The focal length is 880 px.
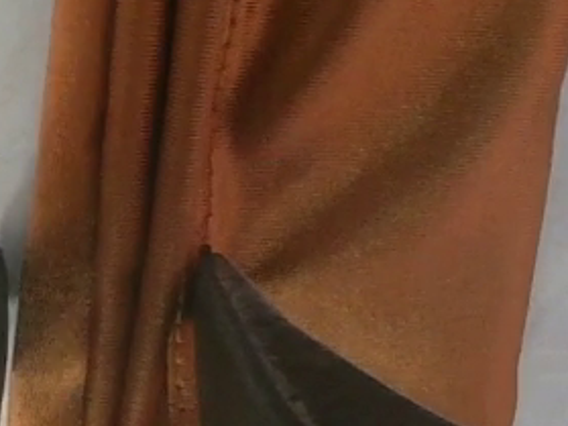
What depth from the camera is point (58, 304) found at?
5.59 inches

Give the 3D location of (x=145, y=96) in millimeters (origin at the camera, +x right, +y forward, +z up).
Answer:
(-22, 136, 18)

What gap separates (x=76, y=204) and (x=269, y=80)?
1.49 inches

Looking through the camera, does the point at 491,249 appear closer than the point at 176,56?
No

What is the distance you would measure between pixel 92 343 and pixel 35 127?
37 mm

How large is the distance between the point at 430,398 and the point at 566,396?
0.032 meters

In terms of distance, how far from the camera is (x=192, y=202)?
14.1 cm

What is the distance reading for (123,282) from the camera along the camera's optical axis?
141mm

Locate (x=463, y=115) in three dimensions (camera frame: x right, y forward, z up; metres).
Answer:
(0.029, 0.156, 0.017)

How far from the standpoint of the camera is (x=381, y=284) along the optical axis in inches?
6.31

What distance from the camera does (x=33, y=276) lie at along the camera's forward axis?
0.462 ft

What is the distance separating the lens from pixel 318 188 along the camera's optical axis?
15.3 cm

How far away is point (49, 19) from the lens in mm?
136

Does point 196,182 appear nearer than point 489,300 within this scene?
Yes

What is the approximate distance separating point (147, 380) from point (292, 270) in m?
0.031

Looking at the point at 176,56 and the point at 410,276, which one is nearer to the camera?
the point at 176,56

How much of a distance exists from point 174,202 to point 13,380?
4.2cm

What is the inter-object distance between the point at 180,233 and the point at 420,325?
0.049 meters

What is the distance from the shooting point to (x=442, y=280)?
6.43 inches

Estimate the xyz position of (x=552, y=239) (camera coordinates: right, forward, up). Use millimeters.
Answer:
(48, 174, -5)

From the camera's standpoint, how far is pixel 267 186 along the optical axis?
0.494 feet
